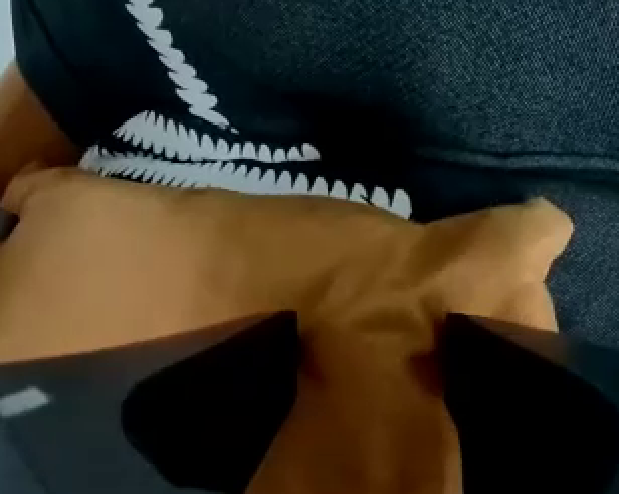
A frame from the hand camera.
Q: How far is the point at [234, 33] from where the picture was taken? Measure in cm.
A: 17.6 centimetres or so.
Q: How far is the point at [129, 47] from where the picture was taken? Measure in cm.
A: 22.9 centimetres or so.
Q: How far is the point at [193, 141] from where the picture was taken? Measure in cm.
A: 30.2 centimetres or so.
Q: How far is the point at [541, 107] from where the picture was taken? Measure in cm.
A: 13.0 centimetres or so.
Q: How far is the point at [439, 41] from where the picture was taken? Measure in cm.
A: 12.6 centimetres or so.
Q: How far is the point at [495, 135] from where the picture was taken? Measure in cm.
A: 16.4 centimetres or so.
